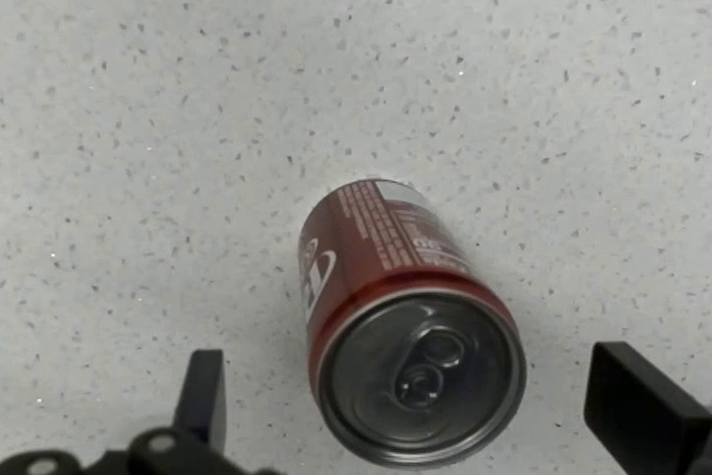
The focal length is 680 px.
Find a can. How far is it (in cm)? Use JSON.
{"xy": [415, 355], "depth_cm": 17.2}
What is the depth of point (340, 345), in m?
0.17
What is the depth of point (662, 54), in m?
0.24
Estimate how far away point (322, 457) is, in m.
0.31
